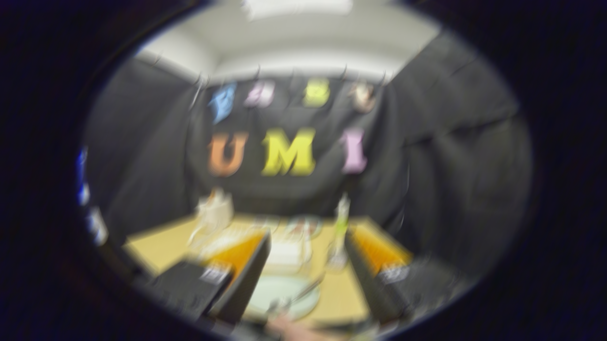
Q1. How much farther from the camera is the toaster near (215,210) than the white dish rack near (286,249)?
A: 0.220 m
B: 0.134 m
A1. B

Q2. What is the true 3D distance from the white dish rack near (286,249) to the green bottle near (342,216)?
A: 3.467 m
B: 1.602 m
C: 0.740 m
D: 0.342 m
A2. D

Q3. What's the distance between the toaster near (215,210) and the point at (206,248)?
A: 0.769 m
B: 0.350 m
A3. B

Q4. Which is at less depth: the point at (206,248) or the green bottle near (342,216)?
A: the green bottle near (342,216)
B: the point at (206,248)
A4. B

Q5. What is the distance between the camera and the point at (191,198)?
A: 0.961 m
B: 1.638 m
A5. A

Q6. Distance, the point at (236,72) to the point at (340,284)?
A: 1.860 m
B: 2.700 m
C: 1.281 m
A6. A

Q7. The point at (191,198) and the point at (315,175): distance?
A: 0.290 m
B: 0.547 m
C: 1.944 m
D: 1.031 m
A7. D

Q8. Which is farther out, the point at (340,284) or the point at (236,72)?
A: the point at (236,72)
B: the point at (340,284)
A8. A

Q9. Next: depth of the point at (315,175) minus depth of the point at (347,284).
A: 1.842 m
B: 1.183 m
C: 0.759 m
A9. C

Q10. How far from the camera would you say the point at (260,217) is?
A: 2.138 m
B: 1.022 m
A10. B

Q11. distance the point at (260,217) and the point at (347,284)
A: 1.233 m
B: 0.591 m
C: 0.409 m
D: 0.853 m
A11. D

